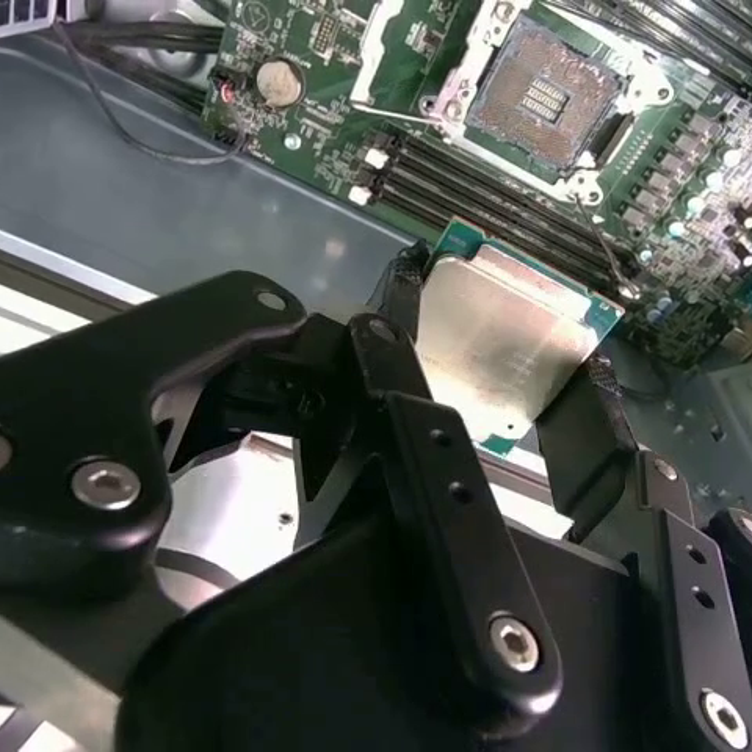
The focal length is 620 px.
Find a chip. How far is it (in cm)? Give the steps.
Position in the image: (542, 101)
Endpoints: (490, 67), (594, 129)
Apparent span = √((594 − 490)² + (129 − 67)²) = 121 px
Physical span ≈ 5.7 cm
Depth = focal length × physical span / apparent span = 620 × 5.7 / 121 = 29.2 cm
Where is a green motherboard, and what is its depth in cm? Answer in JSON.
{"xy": [630, 141], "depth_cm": 29.9}
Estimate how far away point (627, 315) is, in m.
0.357
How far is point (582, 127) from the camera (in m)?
0.294
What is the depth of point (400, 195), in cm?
31.7
